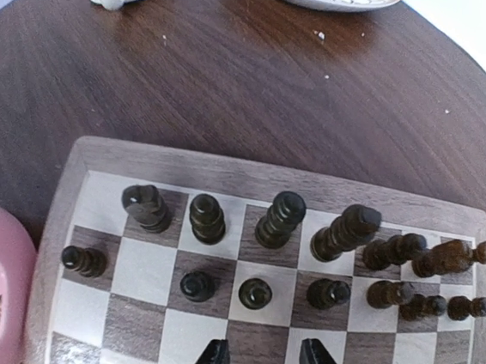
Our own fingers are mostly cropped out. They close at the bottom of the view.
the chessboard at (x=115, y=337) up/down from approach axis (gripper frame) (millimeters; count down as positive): 26
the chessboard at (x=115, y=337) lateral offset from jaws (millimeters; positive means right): -74
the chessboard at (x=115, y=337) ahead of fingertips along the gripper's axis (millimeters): 21
